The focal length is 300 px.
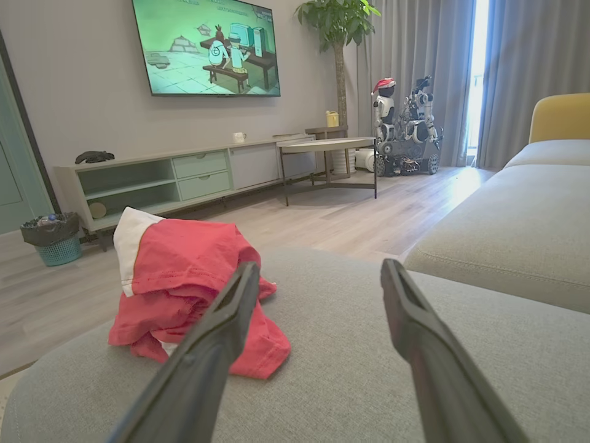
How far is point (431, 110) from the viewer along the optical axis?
3.183 metres

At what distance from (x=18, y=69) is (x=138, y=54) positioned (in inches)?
27.60

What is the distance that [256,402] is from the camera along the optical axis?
250 mm

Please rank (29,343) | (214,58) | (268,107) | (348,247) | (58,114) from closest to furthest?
(29,343) < (348,247) < (58,114) < (214,58) < (268,107)

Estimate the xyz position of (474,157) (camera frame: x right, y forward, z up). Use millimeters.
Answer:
(2035, 3358, 727)

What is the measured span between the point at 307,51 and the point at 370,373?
142.74 inches

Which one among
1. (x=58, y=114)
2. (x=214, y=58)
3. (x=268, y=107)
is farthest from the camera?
(x=268, y=107)

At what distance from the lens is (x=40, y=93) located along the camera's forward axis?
1.846 m

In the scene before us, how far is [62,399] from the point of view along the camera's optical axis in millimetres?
305

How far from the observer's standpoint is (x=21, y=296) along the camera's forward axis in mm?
1372

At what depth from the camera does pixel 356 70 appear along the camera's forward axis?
4.063 meters

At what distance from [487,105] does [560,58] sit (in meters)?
0.689

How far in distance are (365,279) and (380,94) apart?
3.665 metres

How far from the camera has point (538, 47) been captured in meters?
2.733

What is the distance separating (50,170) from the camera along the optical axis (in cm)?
190.4

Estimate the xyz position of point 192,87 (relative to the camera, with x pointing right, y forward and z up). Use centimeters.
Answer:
(-77.7, 242.6, 101.1)

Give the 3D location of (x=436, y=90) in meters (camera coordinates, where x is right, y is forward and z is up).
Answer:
(1.619, 3.457, 1.500)

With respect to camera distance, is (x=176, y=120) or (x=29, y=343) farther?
(x=176, y=120)

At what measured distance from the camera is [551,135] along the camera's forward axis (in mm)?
2205

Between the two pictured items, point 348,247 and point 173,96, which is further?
point 173,96

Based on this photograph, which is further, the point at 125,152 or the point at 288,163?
the point at 288,163

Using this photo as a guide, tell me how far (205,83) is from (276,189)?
3.632 feet

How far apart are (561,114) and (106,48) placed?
320.5 centimetres
